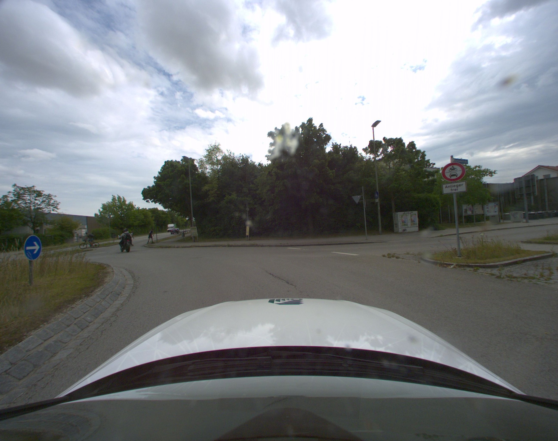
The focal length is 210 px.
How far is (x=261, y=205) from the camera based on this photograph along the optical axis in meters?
21.4

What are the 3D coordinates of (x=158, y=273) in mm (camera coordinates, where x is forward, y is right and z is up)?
(6847, -4071, -1756)

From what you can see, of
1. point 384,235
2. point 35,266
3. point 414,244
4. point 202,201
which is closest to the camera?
point 35,266

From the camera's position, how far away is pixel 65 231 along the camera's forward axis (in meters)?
37.4

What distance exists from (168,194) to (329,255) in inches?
723

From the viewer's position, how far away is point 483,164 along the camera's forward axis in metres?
20.2

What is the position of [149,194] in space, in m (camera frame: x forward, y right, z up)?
(21.58, -13.74, 2.50)

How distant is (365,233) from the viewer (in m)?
16.4

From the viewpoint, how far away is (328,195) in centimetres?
1980

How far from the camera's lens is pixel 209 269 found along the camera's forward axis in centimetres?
703

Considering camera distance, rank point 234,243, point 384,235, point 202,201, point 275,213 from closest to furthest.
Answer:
point 384,235
point 234,243
point 275,213
point 202,201

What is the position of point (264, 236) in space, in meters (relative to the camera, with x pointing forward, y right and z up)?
(18.85, -1.67, -1.56)

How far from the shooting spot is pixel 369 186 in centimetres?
1771

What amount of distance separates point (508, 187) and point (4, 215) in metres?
70.8

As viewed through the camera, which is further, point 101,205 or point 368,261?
point 101,205

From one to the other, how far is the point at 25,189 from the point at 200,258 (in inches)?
1647

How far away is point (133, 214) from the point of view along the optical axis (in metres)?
58.9

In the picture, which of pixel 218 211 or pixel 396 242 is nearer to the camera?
pixel 396 242

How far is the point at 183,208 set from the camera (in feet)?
92.8

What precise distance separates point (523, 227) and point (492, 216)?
811 centimetres

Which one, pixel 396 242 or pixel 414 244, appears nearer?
pixel 414 244

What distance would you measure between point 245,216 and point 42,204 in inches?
1466

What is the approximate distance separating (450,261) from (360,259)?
2.51m
